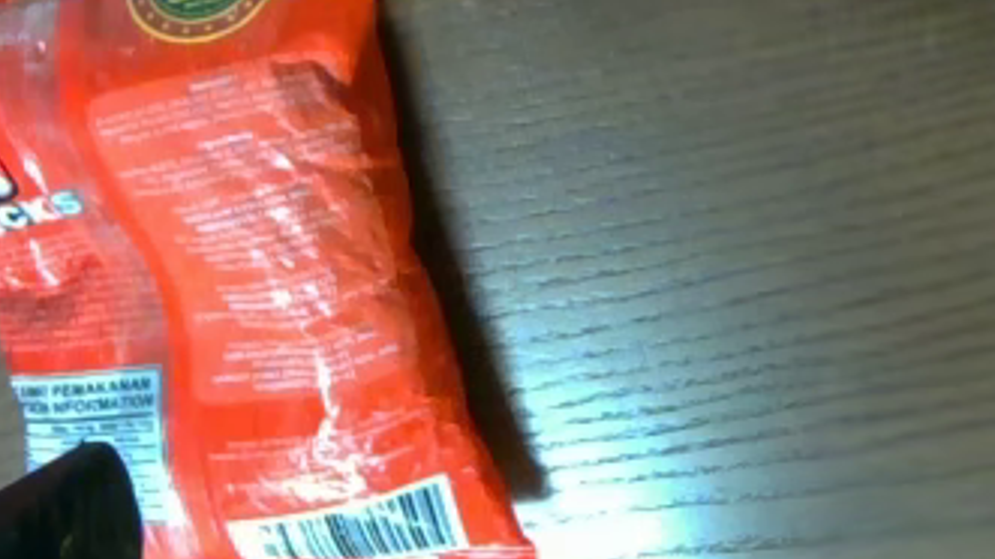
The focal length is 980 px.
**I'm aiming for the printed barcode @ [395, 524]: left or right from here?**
left

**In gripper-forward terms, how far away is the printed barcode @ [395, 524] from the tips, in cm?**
7.2 centimeters

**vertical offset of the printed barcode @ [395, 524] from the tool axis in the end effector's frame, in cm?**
down: 7.5 centimeters

